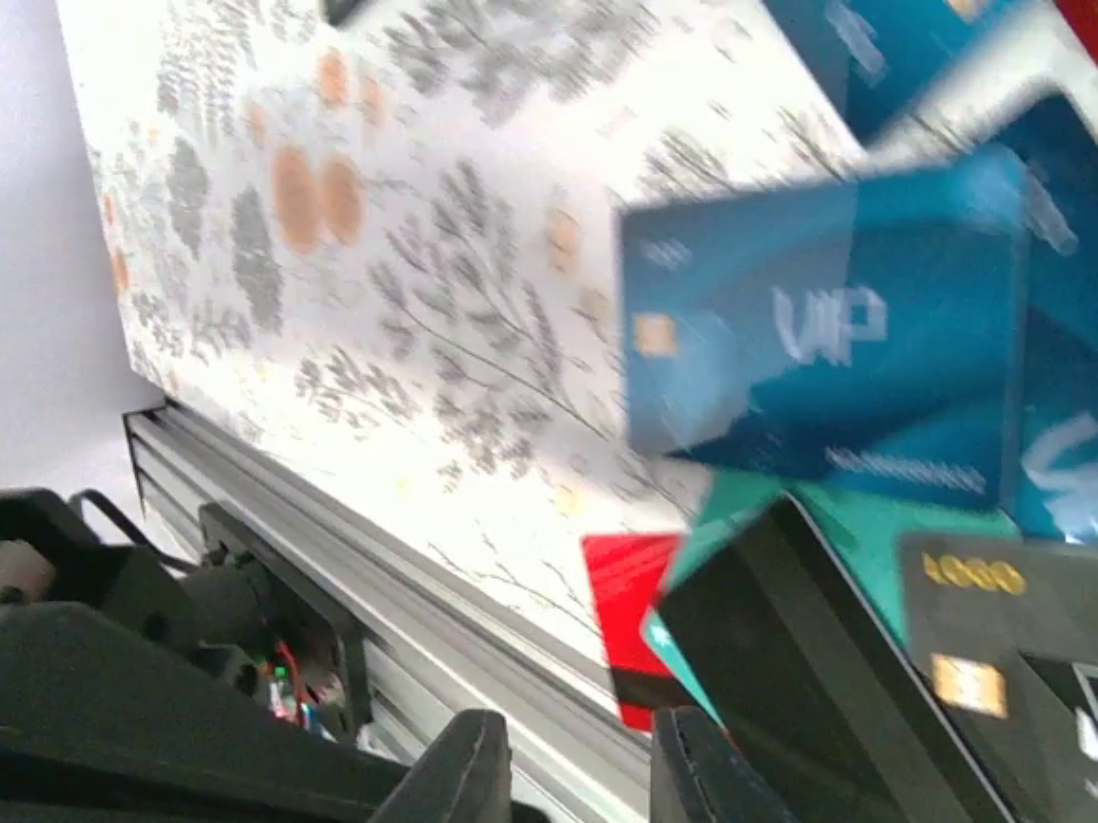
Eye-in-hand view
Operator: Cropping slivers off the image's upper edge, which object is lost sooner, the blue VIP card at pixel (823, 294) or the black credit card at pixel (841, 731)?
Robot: The blue VIP card.
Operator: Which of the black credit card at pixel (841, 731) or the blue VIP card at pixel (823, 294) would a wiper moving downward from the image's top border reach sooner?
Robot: The blue VIP card.
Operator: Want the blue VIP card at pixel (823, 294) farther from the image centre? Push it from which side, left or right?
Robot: Left.
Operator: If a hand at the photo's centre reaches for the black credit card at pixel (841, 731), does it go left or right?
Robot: Right.
